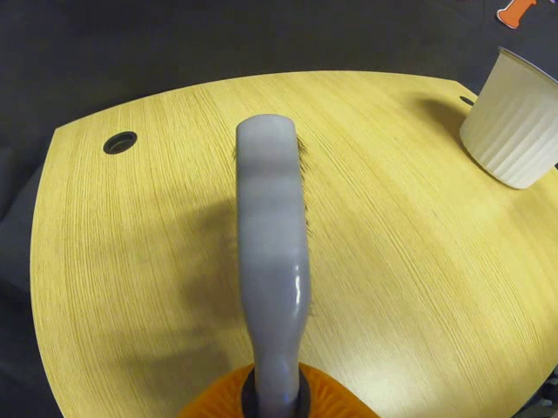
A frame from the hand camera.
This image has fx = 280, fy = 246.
Question: Hey, which is nearer the camera, the surface at (x=265, y=79) or the desktop @ (x=415, y=275)? Reply in plain English.
Answer: That's the desktop @ (x=415, y=275).

Question: Is the surface at (x=85, y=359) in front of the surface at (x=164, y=218), as seen from the camera?
Answer: Yes.

Question: How much is the distance from the desktop @ (x=415, y=275) to the surface at (x=265, y=79)? Use cm. Reply in plain English.
Answer: Close to 34.0 cm.

Question: what is distance of the surface at (x=403, y=377) to the camera
Use cm. Reply in plain English.
Answer: Depth: 14.6 cm.

Question: How much distance separates the camera from the surface at (x=65, y=149)? Use cm. Reply in plain English.
Answer: Roughly 26.1 cm from the viewpoint.

